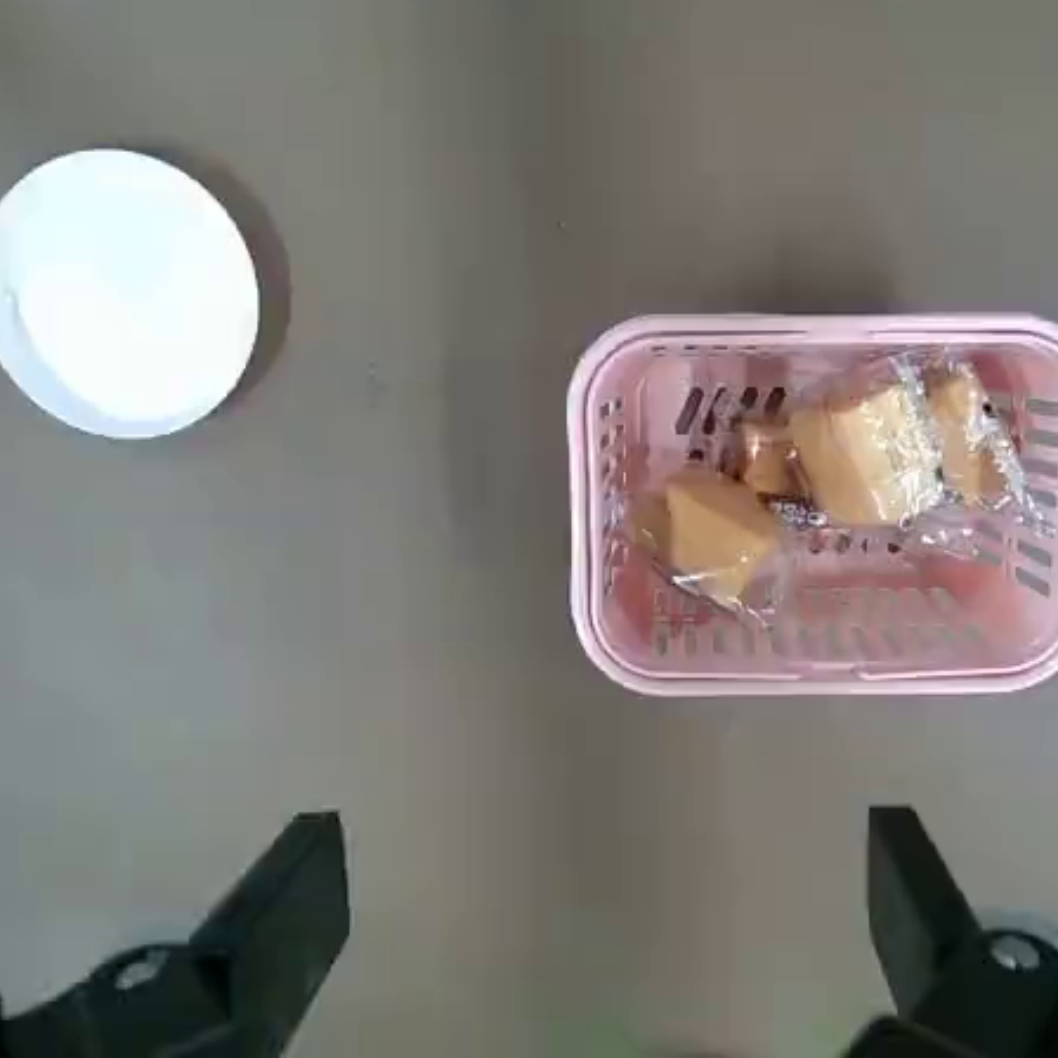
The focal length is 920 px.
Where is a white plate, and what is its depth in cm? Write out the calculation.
Pixel: (119, 277)
Endpoints: (118, 152), (118, 438)
Size in the image = 438 - 152 = 286 px
Actual size ~ 18.5 cm
Depth = focal length * actual size / size in the image = 920 * 18.5 / 286 = 59.5 cm
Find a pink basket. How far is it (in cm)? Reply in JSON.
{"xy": [884, 619], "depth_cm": 57.5}
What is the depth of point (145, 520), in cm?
63.4
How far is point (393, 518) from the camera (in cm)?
63.3
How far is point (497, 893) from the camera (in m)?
0.68
